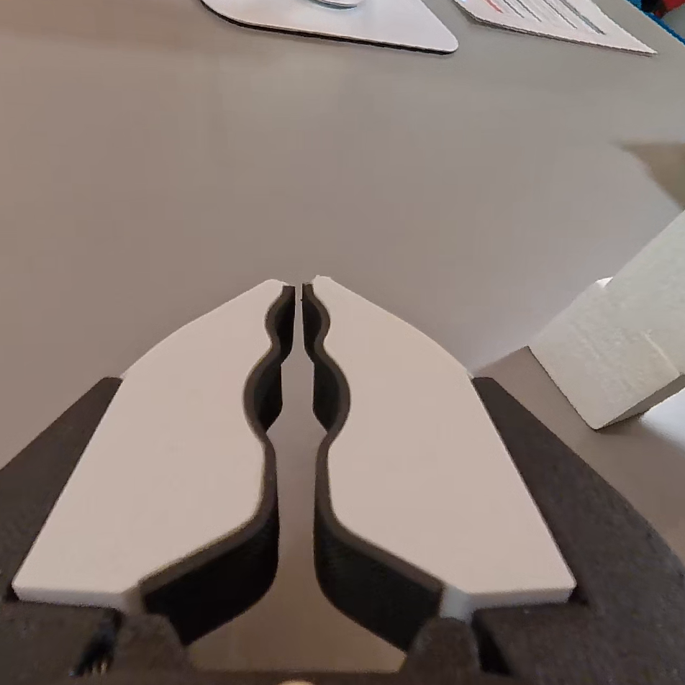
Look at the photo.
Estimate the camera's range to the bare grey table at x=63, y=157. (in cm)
24.5 centimeters

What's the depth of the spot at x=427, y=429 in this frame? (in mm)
87 millimeters

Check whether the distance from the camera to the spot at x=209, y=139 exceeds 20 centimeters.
yes

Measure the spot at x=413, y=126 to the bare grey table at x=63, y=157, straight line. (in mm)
224 millimeters

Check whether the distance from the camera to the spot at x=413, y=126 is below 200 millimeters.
no

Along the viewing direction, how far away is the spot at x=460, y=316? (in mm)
280 millimeters

